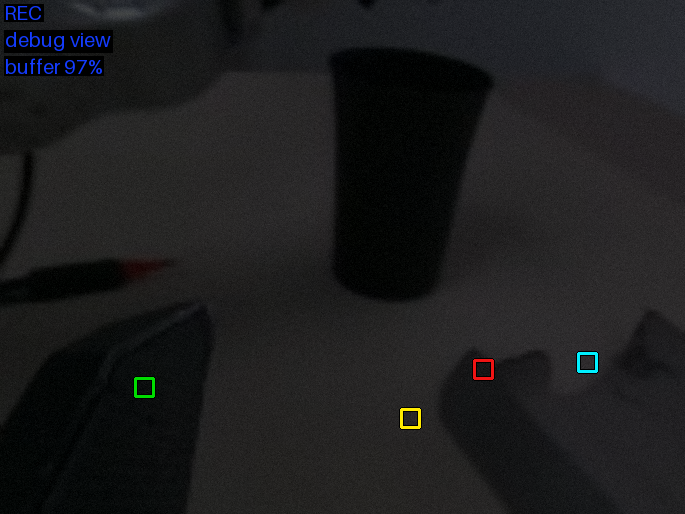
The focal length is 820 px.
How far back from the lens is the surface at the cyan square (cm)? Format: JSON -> {"estimate_cm": 38.0}
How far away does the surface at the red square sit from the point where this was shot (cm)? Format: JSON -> {"estimate_cm": 31.3}
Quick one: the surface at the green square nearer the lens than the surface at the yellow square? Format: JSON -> {"estimate": true}
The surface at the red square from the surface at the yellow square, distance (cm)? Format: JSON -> {"estimate_cm": 4.2}
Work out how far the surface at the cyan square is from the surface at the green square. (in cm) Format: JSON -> {"estimate_cm": 33.2}
